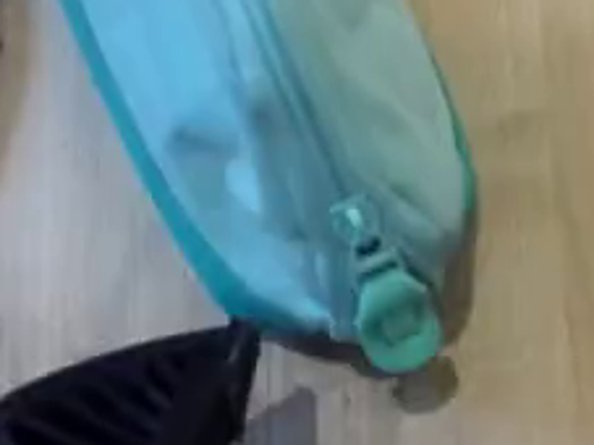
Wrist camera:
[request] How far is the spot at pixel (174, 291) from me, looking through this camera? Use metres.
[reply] About 0.275m from the camera.
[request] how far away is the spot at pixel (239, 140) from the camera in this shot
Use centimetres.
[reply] Somewhere near 22.0cm.
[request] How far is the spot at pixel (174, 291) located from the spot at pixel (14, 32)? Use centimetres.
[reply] I'd say 9.7cm.
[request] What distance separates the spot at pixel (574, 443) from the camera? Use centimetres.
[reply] The depth is 24.2cm.
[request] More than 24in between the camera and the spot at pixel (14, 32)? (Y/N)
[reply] N
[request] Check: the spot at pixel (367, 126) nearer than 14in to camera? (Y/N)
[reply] Y
